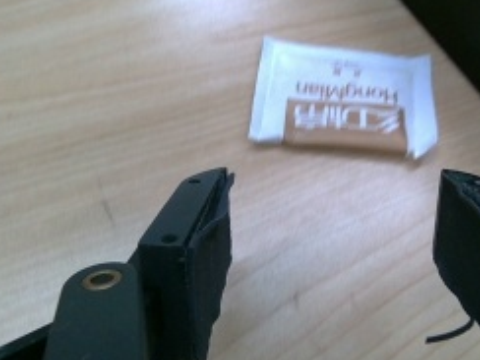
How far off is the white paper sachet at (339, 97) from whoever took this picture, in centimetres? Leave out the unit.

16.0

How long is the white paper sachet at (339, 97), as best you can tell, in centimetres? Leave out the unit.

6.8

